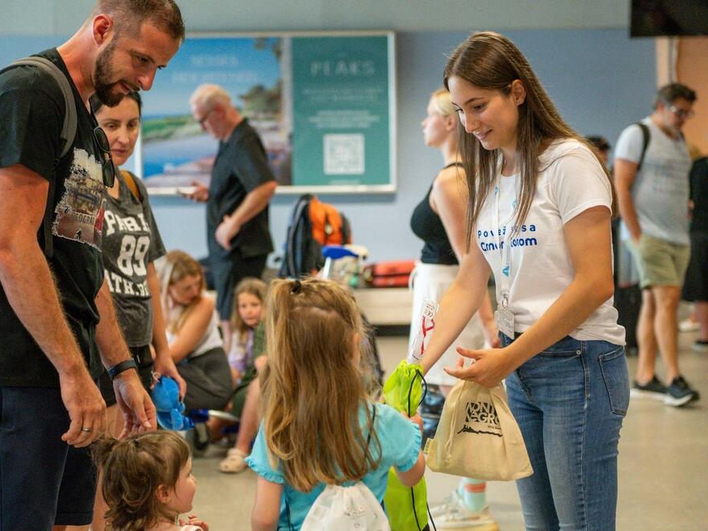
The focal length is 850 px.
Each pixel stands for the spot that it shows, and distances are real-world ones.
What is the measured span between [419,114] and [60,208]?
7.39 metres

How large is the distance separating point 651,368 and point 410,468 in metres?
4.14

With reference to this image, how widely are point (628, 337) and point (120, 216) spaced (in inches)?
212

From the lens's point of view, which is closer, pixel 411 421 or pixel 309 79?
pixel 411 421

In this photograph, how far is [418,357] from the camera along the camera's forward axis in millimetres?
2128

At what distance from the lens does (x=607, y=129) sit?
8934mm

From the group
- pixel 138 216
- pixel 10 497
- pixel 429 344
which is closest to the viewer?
pixel 10 497

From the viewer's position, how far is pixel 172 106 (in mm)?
8568

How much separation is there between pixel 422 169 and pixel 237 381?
458 centimetres

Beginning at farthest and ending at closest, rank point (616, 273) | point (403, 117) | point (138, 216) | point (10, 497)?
point (403, 117)
point (616, 273)
point (138, 216)
point (10, 497)

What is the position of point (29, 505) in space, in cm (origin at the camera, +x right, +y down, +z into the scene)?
(-63, 46, 163)

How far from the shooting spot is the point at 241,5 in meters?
8.66

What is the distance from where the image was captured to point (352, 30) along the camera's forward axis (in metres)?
8.66

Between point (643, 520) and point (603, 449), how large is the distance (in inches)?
72.0

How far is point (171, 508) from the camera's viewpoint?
6.81 feet

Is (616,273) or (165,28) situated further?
(616,273)

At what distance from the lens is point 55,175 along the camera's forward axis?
5.43 ft

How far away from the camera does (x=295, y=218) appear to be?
546 centimetres

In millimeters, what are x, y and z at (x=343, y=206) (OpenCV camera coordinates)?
(-111, -612, 8742)

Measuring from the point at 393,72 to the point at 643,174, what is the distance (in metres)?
3.90

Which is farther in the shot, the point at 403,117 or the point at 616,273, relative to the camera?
the point at 403,117

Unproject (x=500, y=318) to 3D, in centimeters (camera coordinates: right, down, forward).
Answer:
(34, 12, 199)

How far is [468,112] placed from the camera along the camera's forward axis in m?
1.91
